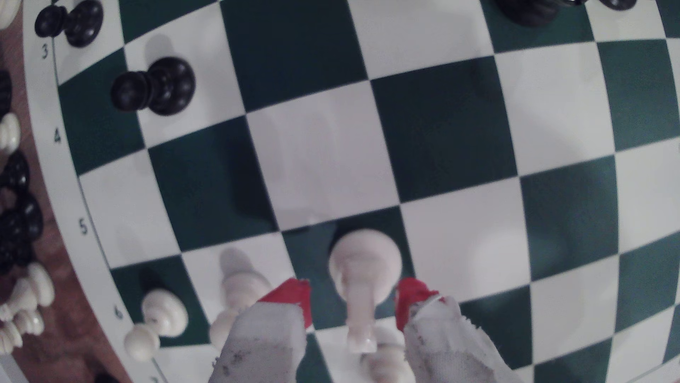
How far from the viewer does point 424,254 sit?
0.440 feet

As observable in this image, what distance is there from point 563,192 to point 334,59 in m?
0.082

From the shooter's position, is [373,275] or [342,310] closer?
[373,275]

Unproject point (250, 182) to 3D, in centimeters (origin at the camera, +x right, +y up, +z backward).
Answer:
(-3.3, 0.6, -13.1)

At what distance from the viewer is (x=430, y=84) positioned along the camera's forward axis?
0.392ft

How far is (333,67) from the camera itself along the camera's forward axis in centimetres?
12.0

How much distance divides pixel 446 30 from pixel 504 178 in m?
0.048

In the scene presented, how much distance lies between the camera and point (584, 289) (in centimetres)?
13.5

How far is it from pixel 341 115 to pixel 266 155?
2.5 cm

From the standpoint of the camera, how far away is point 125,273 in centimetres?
14.3

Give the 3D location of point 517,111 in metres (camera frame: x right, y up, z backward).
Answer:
(0.048, 0.026, -0.120)

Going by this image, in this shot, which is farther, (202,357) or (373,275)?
(202,357)

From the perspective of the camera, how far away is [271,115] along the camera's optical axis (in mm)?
124

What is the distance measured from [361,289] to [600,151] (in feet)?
0.290

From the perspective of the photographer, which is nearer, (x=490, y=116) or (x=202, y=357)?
(x=490, y=116)

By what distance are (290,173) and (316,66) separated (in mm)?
33

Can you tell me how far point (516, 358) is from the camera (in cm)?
14.4

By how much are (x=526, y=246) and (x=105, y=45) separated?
0.159 m

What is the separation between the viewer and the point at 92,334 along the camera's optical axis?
6.11 inches

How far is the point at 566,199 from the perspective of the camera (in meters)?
0.127

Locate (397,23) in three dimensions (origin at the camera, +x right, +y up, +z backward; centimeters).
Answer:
(1.2, 5.0, -11.5)
